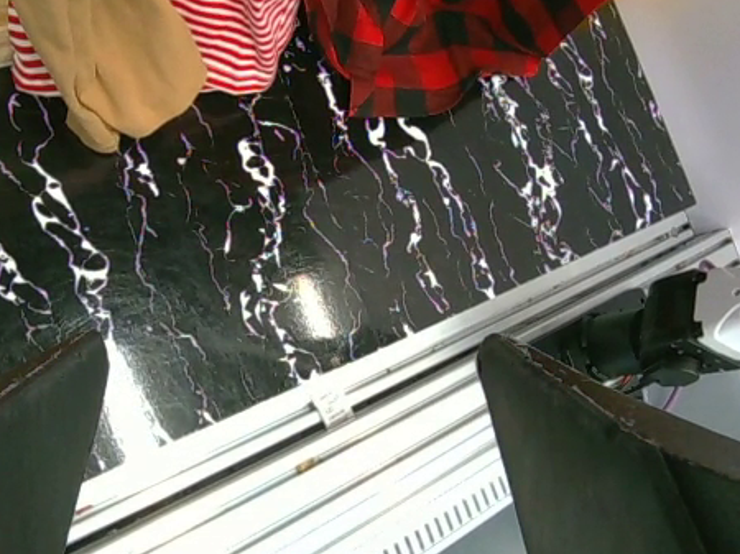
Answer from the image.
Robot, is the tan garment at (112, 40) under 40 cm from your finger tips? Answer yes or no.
Yes
